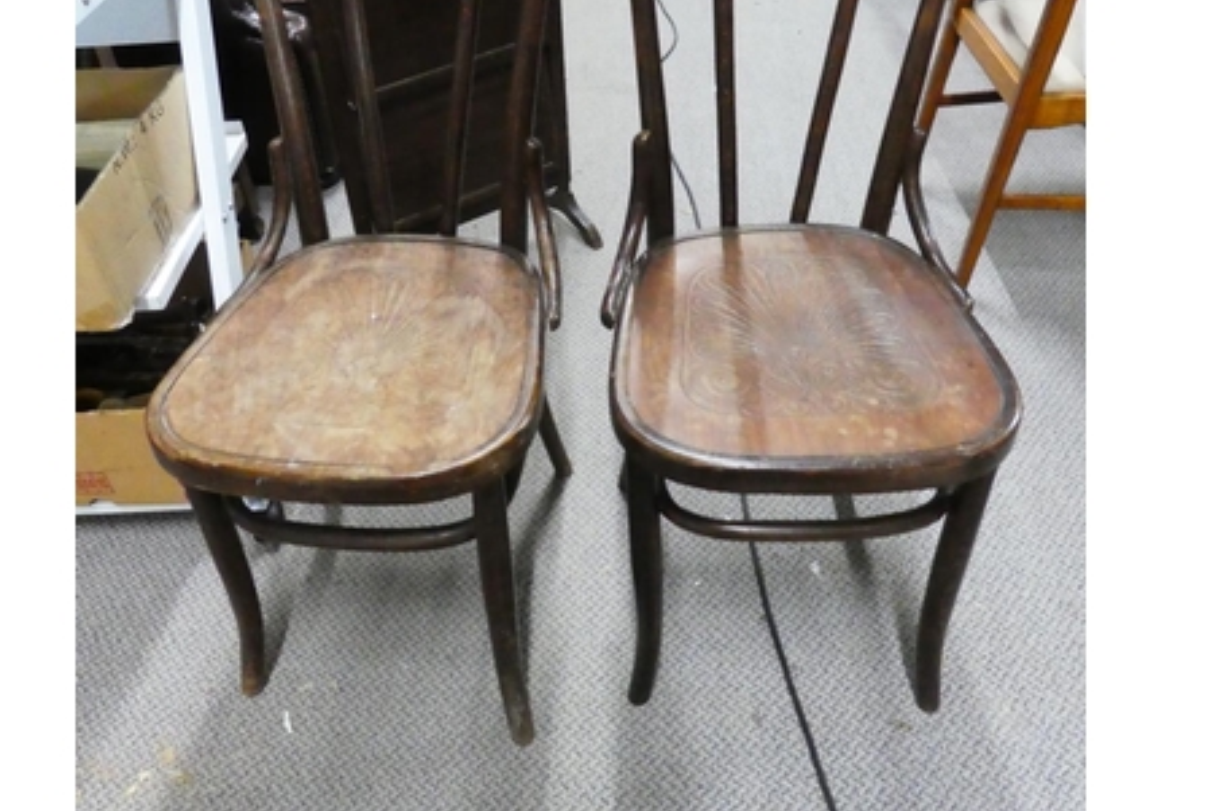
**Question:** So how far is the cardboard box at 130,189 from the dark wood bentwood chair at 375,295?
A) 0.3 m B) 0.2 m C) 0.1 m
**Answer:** A

